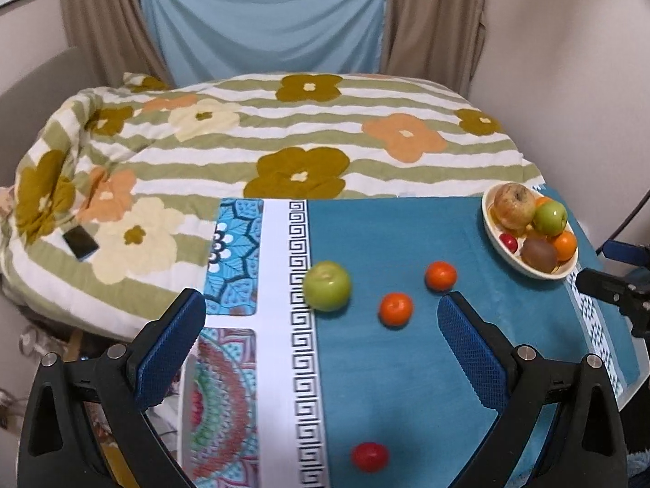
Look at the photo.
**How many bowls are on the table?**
There is one bowl on the table.

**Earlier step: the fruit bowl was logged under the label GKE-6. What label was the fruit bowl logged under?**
GKE-6

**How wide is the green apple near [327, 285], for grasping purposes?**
Best guess: 50mm.

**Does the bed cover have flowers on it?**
Yes, the bed cover has large flowers on it.

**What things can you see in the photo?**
There is a bed with a flowered, striped cover, curtains, a table with a blue and white patterned cloth, a bowl of fruit, and some loose round fruits on the table.

